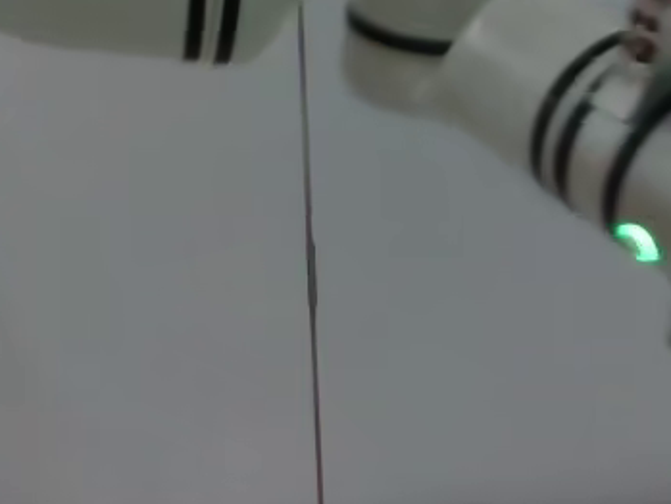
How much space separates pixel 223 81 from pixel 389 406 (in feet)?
0.733

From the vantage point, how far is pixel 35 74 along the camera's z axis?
0.657m

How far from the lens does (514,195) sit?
0.734 m

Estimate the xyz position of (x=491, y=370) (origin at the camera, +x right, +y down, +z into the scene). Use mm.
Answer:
(98, 75, 739)

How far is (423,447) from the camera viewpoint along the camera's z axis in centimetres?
73.3

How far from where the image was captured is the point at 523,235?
73.8 centimetres

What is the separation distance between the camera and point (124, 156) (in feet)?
2.203

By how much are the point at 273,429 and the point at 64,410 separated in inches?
5.01

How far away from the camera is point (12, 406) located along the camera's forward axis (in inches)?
26.34

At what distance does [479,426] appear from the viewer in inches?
29.15

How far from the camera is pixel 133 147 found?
672 millimetres

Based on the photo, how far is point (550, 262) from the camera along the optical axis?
745 millimetres

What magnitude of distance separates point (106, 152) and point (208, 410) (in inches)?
6.50

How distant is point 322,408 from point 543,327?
152 mm

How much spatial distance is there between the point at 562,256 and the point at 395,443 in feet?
0.521

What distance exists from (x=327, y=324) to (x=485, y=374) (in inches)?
4.27

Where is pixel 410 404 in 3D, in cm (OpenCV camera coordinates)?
(4.7, 9.6, 72.8)

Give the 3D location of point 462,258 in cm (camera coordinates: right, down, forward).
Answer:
(7.9, 0.4, 72.9)
